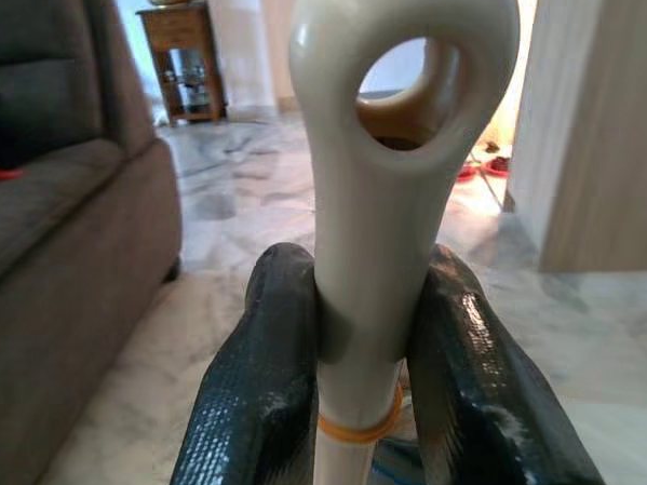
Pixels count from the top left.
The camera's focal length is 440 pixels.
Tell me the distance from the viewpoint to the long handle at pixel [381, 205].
2.5 inches.
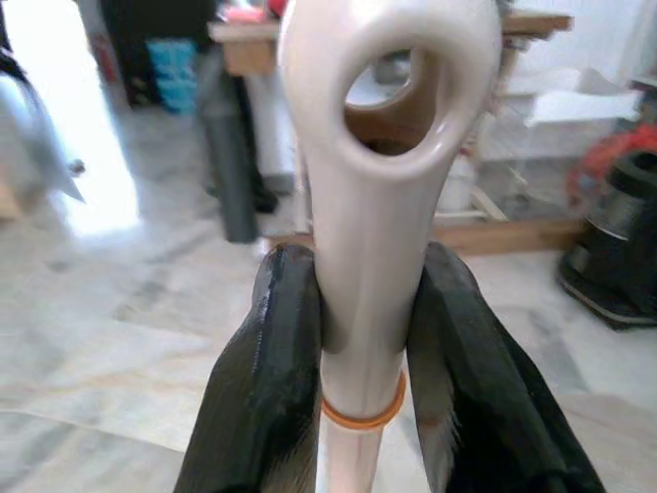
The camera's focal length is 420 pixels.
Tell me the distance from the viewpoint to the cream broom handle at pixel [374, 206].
2.5 inches.
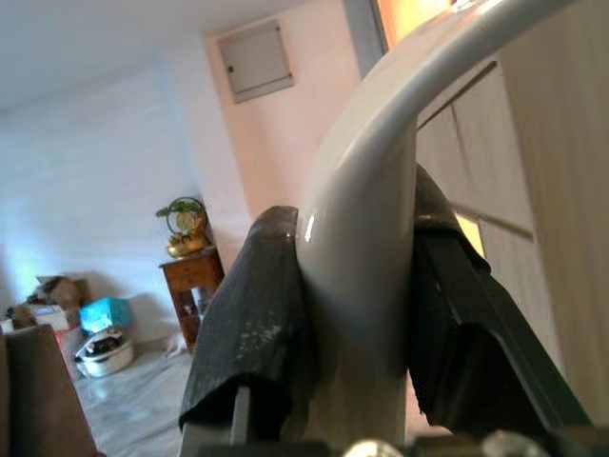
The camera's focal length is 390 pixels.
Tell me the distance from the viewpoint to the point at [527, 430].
3.3 inches.
